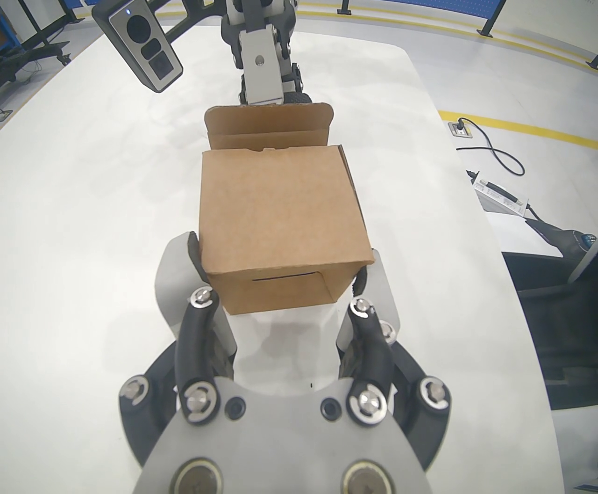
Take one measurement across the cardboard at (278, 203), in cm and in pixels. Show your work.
Physical span ≈ 8.3 cm
Opposite edges: (200, 213), (356, 195)
Span in pixels = √((356 − 200)² + (213 − 195)²) = 157 px
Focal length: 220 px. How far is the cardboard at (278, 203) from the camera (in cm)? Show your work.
Depth = focal length × physical span / span in pixels = 220 × 8.3 / 157 = 11.6 cm
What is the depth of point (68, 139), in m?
0.245
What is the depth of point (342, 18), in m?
2.051
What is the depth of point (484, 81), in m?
1.525
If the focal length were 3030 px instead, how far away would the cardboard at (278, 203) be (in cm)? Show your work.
Depth = focal length × physical span / span in pixels = 3030 × 8.3 / 157 = 160.2 cm
